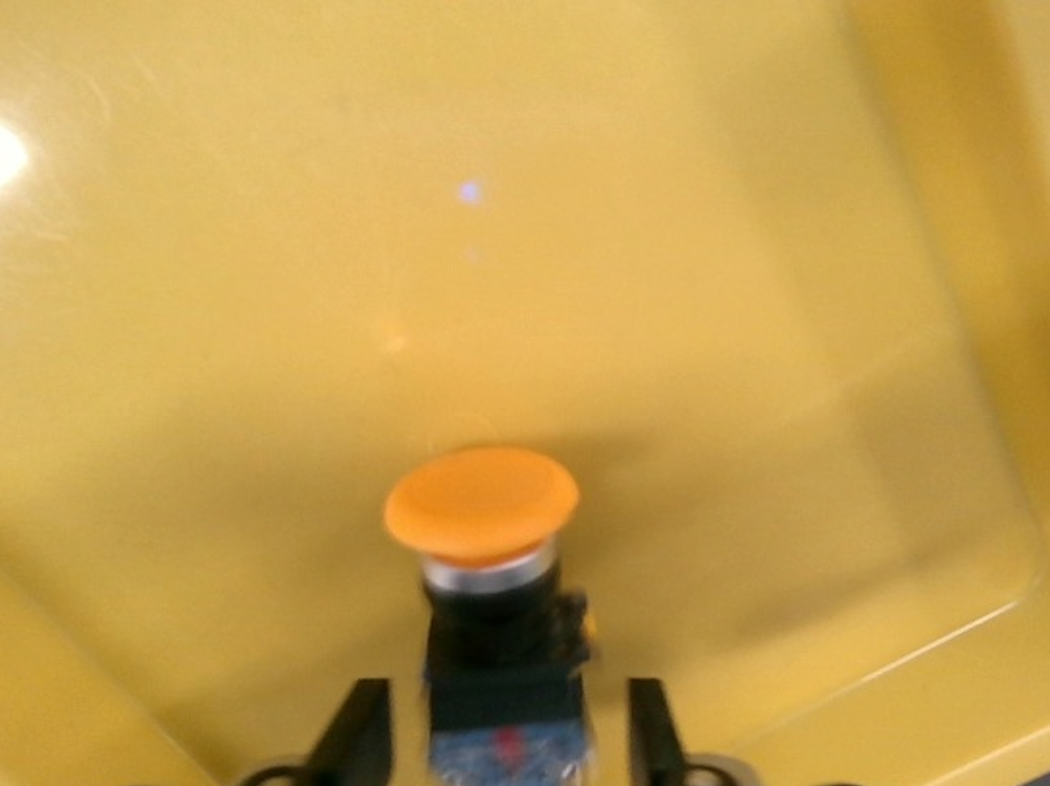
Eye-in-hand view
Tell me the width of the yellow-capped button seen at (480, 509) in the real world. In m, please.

0.039

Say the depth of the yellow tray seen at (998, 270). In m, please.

0.156

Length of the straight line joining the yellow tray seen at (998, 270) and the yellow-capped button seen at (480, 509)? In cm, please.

12.0

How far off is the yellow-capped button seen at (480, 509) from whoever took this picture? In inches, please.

5.7

